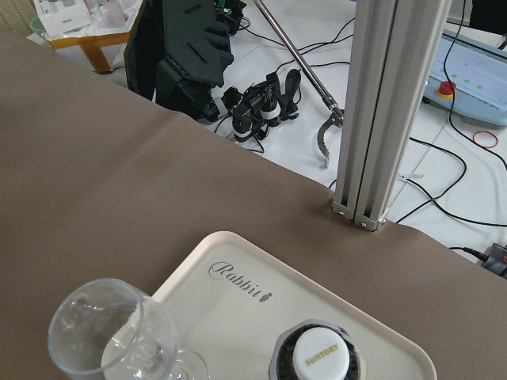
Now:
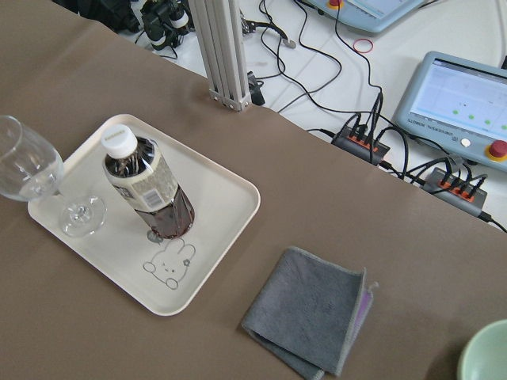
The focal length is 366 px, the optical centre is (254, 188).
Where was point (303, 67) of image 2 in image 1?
[417, 164]
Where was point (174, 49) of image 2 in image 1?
[259, 141]
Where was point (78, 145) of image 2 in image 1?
[166, 271]
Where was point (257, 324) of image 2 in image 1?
out of view
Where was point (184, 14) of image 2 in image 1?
[277, 105]
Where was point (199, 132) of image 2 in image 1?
[324, 259]
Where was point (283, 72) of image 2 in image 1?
hidden
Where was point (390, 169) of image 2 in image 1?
out of view
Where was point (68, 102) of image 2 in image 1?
[152, 211]
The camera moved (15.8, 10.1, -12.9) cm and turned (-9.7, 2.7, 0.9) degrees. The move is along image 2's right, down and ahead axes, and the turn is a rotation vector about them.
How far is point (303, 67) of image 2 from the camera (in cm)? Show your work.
Match in image 1: (417, 164)
Lens distortion: small
With the camera's turn undone = (417, 164) rotated by (9.7, -2.7, -0.9) degrees = (400, 99)
Disparity in x = 400 - 303 = 97 px
Pixels from centre = 400 - 254 = 146 px
Depth = (focal length * move right - pixels from centre * move ahead) / disparity = (366 * 15.8 - 146 * (-12.9)) / 97 = (5782.8 - (-1883.4)) / 97 = 7666.2 / 97 = 79.0 cm
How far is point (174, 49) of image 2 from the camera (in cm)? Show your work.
Match in image 1: (259, 141)
Lens distortion: small
With the camera's turn undone = (259, 141) rotated by (9.7, -2.7, -0.9) degrees = (240, 76)
Disparity in x = 240 - 174 = 66 px
Pixels from centre = 240 - 254 = -14 px
Depth = (focal length * move right - pixels from centre * move ahead) / disparity = (366 * 15.8 - (-14) * (-12.9)) / 66 = (5782.8 - 180.6) / 66 = 5602.2 / 66 = 84.9 cm
